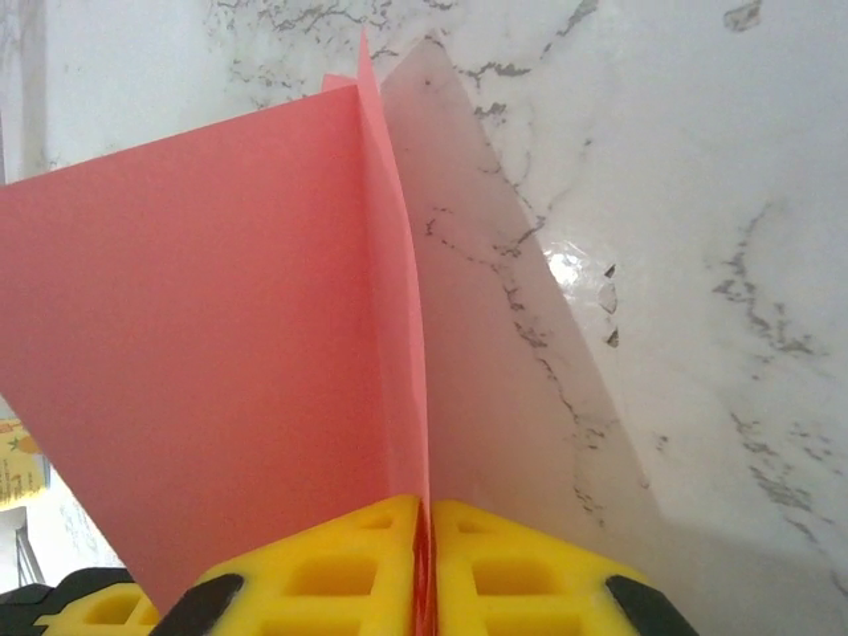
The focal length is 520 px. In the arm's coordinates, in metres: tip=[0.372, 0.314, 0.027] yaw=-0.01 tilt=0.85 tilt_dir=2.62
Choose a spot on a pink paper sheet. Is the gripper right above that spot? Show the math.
Pink paper sheet: at (213, 347)
Where the gripper would land: (473, 503)
Gap right in the image: about -0.029 m
Gap up in the image: about 0.032 m
Image right, in the arm's axes = (cos(yaw), sin(yaw)) = (cos(-0.01), sin(-0.01)) = (1.000, -0.010)
Image up, in the arm's axes = (-sin(yaw), cos(yaw)) = (0.010, 1.000)
Move = gap right * image right + gap up * image up = -0.029 * (1.000, -0.010) + 0.032 * (0.010, 1.000) = (-0.029, 0.032) m
New position = tip + move = (0.372, 0.314) + (-0.029, 0.032) = (0.343, 0.346) m
Length of the move = sqrt((-0.029)^2 + 0.032^2) = 0.043 m
Lined up (within 0.02 m)? 0.043 >= 0.02, so no
